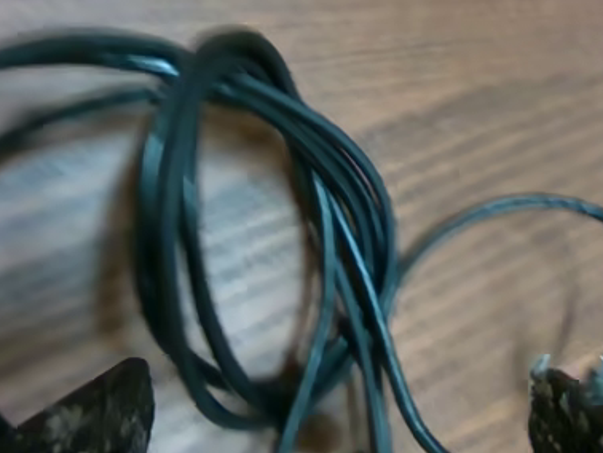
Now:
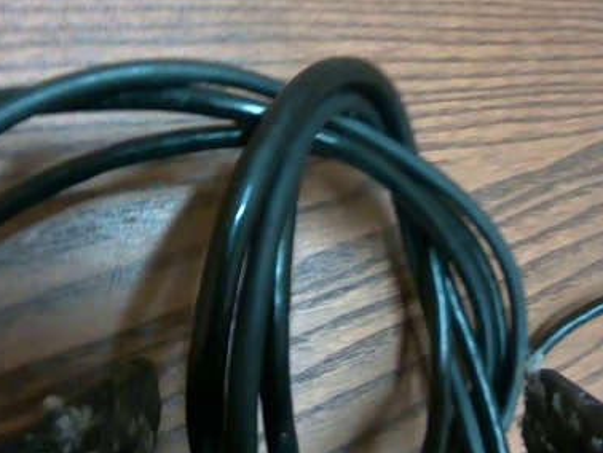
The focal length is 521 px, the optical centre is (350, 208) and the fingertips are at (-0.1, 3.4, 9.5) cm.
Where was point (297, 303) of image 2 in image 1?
[219, 219]
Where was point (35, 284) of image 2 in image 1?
[17, 213]
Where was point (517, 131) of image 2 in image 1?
[403, 79]
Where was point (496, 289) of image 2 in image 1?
[373, 205]
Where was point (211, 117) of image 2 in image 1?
[136, 76]
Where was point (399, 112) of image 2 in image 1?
[283, 70]
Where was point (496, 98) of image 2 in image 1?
[384, 52]
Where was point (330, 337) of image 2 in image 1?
[245, 243]
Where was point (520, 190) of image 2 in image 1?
[405, 127]
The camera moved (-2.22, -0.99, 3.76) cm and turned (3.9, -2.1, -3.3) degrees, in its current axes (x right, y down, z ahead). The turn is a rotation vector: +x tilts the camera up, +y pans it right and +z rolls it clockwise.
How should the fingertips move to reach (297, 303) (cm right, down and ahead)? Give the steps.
In image 1: (219, 219)
Lens distortion: small
With the camera's turn undone = (219, 219) rotated by (-3.9, 2.1, 3.3) degrees = (237, 247)
Parallax in x = 237 - 297 = -60 px
Pixels from centre = 237 - 350 = -113 px
Depth = (focal length * move right - pixels from centre * move ahead) / parallax = (521 * (-2.22) - (-113) * 3.76) / (-60) = (-1156.62 - (-424.88)) / (-60) = -731.74 / (-60) = 12.2 cm
Right of the camera = (x - centre x) * depth / focal length = (297 - 350) * 12.2 / 521 = -1.2 cm
Down from the camera = (y - centre y) * depth / focal length = (303 - 208) * 12.2 / 521 = 2.2 cm
From the fingertips = (right, down, depth) - fingertips = (-1.2, 2.2, 12.2) - (-0.1, 3.4, 9.5) = (-1.1, -1.2, 2.7) cm
Would the fingertips close on that exact spot? no
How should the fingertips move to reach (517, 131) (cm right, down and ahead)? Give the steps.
In image 1: (403, 79)
Lens distortion: small
With the camera's turn undone = (403, 79) rotated by (-3.9, 2.1, 3.3) degrees = (428, 119)
Parallax in x = 428 - 517 = -89 px
Pixels from centre = 428 - 350 = 78 px
Depth = (focal length * move right - pixels from centre * move ahead) / parallax = (521 * (-2.22) - 78 * 3.76) / (-89) = (-1156.62 - 293.28) / (-89) = -1449.9 / (-89) = 16.3 cm
Right of the camera = (x - centre x) * depth / focal length = (517 - 350) * 16.3 / 521 = 5.2 cm
Down from the camera = (y - centre y) * depth / focal length = (131 - 208) * 16.3 / 521 = -2.4 cm
From the fingertips = (right, down, depth) - fingertips = (5.2, -2.4, 16.3) - (-0.1, 3.4, 9.5) = (5.3, -5.8, 6.8) cm
Would the fingertips close on that exact spot? no
